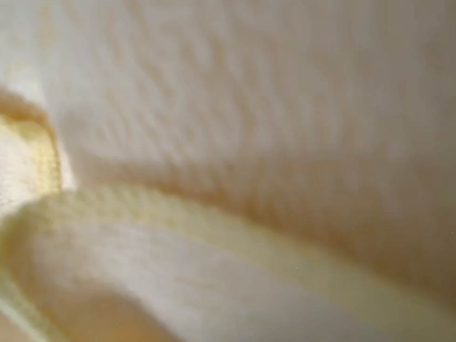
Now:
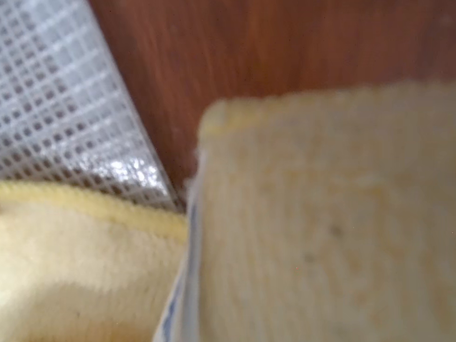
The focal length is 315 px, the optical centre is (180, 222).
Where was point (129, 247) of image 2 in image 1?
moved
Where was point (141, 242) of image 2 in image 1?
moved
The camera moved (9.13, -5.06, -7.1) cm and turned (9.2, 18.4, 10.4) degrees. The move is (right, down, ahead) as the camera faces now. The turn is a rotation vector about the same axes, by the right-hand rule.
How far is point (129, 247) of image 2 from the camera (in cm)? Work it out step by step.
Same point in image 1: it moved, so can't triangulate
Depth by eye ≈ 7.5 cm
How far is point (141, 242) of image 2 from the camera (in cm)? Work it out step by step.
Same point in image 1: it moved, so can't triangulate
Depth by eye ≈ 7.3 cm
